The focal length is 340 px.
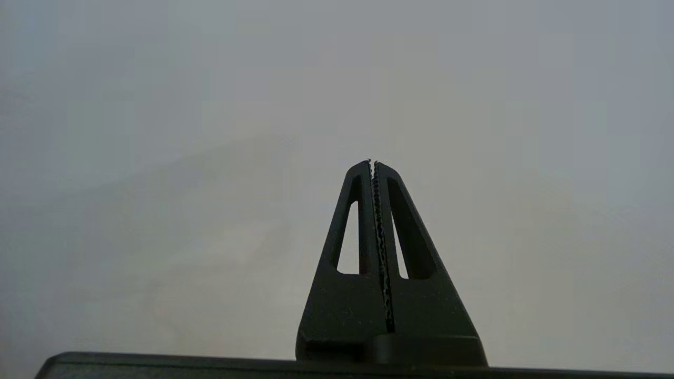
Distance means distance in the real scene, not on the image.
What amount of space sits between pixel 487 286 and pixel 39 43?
1.150ft

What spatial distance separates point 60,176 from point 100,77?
8.0 centimetres

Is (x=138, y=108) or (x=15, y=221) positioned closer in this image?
(x=138, y=108)

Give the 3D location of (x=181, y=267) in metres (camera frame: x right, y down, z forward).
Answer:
(-0.123, 0.059, 0.262)

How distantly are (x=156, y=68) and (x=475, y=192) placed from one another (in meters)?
0.262

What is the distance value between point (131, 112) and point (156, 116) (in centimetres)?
1.6

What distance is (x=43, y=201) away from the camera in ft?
0.816

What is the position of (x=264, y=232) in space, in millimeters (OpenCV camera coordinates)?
(-49, 27, 223)

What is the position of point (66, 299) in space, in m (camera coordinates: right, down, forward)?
(-0.287, 0.114, 0.347)

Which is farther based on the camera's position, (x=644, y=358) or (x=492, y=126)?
(x=492, y=126)

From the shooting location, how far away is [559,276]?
25.0 centimetres

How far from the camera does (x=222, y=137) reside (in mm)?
234

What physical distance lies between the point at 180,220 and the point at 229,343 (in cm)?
16.3

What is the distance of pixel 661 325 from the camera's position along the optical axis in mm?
219

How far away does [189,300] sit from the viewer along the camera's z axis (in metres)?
0.293

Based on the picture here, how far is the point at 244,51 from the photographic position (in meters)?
0.261

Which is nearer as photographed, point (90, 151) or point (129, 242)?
point (90, 151)

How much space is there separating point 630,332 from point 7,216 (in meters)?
0.485

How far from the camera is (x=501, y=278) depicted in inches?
9.74

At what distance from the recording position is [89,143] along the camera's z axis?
0.207 meters

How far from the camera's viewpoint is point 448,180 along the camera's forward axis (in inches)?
11.07
